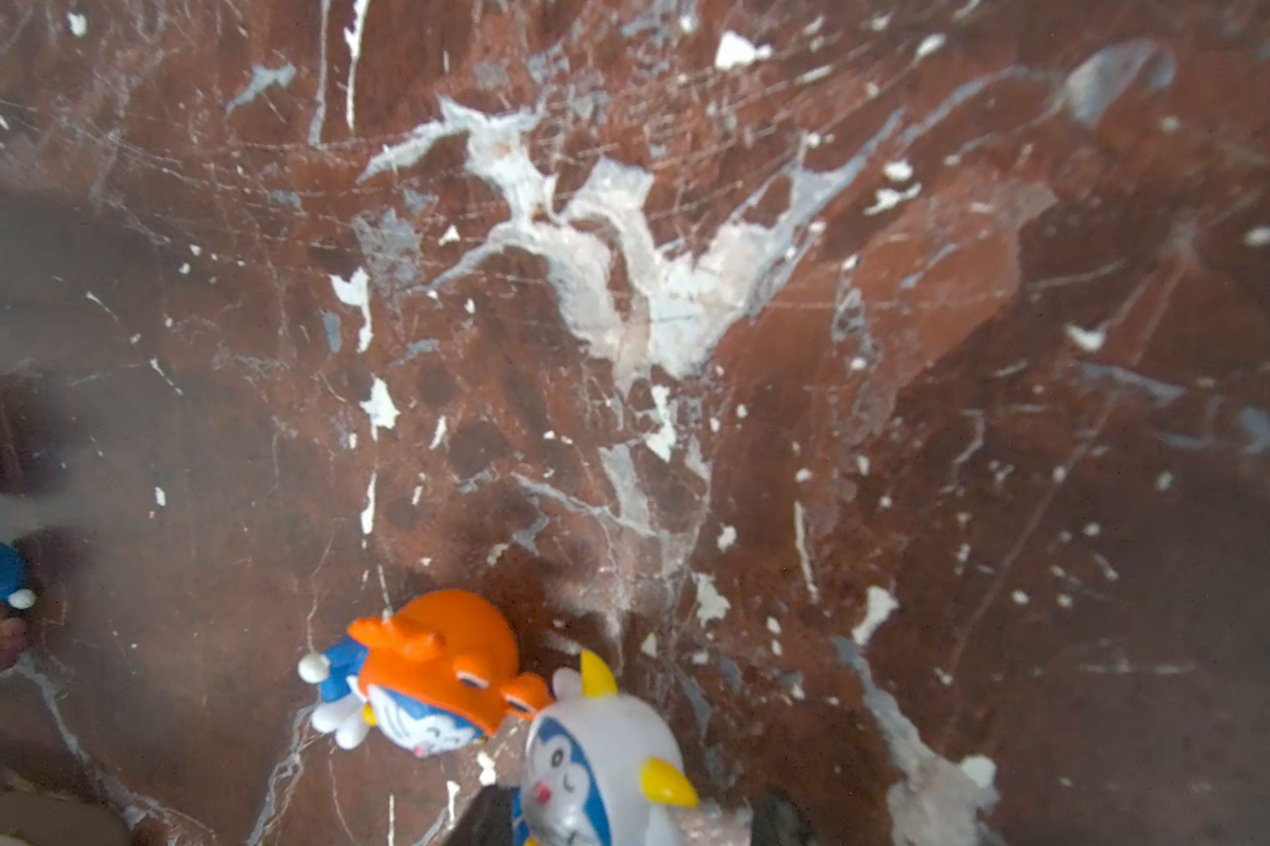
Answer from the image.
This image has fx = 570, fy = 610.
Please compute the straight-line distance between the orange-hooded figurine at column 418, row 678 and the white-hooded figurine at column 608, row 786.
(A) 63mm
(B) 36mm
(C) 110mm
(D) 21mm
B
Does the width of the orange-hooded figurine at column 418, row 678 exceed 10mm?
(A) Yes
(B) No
A
